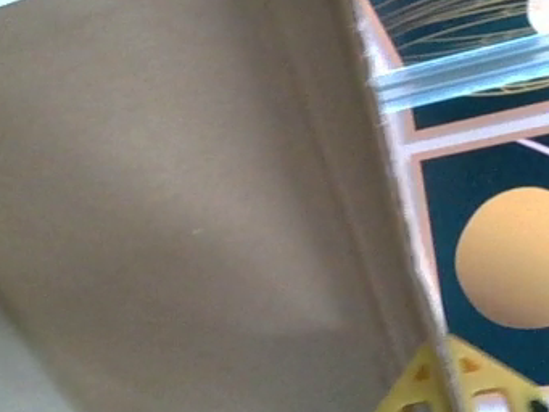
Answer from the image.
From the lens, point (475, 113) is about 831 millimeters away.
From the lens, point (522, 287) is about 761 millimeters away.
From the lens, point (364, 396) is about 244 millimeters away.
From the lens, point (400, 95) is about 860 millimeters away.
